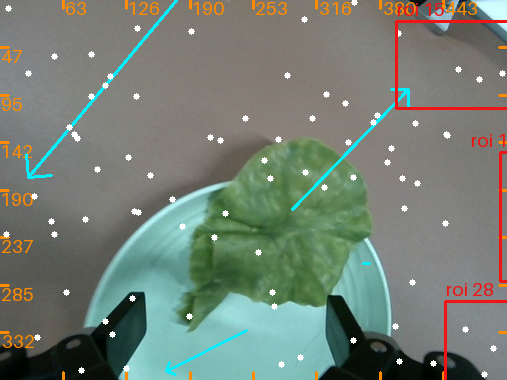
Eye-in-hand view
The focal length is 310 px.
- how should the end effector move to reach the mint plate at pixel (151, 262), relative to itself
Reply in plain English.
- Shift 54 mm to the left, 17 mm up and 26 mm forward.
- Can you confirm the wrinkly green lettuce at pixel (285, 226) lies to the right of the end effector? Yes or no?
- yes
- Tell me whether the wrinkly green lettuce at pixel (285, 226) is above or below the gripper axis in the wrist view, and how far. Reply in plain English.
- Should be 38 mm up.
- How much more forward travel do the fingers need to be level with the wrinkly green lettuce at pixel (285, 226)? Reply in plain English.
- 37 mm more.
